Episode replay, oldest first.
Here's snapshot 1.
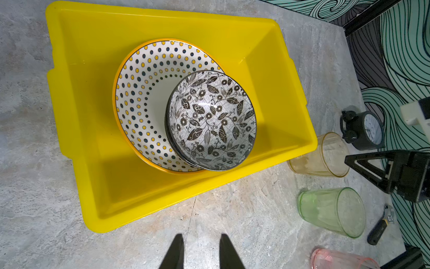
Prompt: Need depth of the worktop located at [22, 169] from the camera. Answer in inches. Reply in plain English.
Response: 8 inches, roughly.

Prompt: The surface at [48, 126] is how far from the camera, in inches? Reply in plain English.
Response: 9 inches from the camera.

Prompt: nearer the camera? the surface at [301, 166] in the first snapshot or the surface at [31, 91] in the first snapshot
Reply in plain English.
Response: the surface at [31, 91] in the first snapshot

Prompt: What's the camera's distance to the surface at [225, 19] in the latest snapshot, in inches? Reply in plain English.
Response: Approximately 12 inches.

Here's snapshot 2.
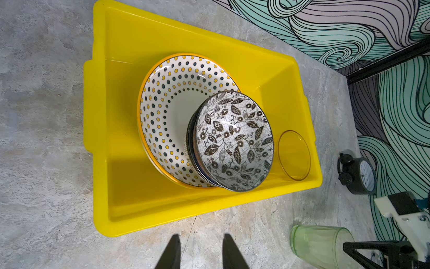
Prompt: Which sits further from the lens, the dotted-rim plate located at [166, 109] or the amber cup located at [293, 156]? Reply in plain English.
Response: The amber cup is more distant.

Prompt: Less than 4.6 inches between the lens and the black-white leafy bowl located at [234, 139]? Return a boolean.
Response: False

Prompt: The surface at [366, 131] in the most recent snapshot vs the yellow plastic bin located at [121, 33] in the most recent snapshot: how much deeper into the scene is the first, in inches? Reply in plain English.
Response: Approximately 19 inches.

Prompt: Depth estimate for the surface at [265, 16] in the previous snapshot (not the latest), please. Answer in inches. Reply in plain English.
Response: That's 20 inches.

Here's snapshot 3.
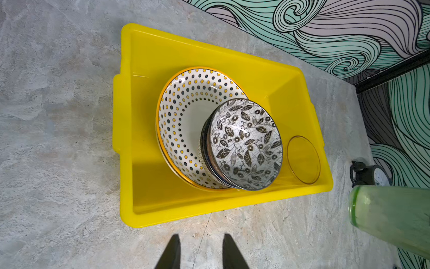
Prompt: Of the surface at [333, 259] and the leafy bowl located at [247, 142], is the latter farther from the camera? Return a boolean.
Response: False

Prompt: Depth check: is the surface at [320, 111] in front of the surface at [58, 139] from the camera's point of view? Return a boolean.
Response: False

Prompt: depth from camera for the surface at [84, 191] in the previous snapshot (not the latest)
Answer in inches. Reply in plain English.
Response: I'd estimate 9 inches.

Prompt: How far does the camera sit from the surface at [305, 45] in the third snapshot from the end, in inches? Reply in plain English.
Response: Depth: 22 inches.

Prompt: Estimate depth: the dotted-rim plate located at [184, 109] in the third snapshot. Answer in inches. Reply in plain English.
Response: 12 inches.

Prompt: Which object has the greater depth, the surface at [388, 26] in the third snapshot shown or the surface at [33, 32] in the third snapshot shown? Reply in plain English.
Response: The surface at [388, 26] in the third snapshot shown is farther.

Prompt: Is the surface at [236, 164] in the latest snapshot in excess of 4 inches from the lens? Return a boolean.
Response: True

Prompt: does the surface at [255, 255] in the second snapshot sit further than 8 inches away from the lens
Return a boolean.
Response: True

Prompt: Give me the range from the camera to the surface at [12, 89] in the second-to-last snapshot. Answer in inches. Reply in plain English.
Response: Depth: 8 inches.

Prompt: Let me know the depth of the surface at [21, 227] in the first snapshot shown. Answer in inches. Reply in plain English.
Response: Approximately 8 inches.

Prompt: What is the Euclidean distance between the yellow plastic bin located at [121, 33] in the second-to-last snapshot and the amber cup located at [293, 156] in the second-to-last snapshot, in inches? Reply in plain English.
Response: Roughly 14 inches.

